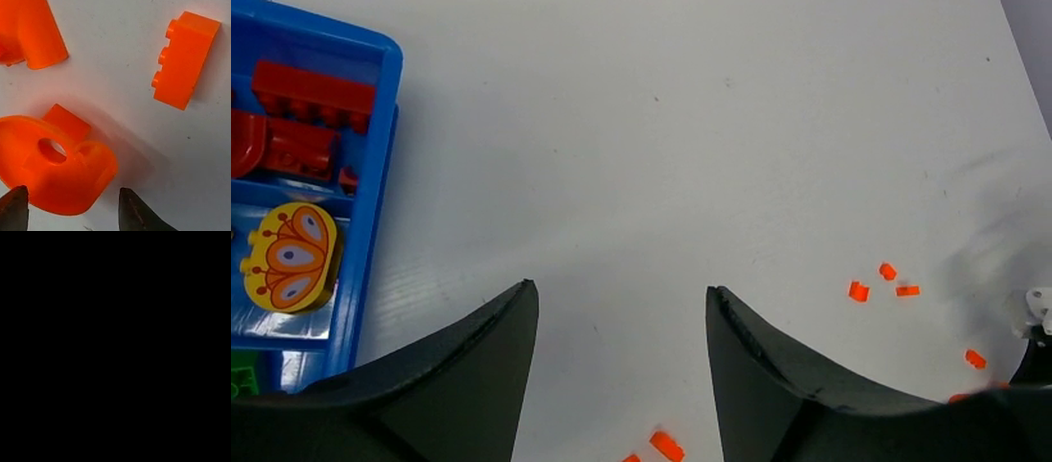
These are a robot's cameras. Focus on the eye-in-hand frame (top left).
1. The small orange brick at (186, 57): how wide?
1.2 cm
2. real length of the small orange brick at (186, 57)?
2.5 cm
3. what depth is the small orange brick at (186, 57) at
9.5 cm
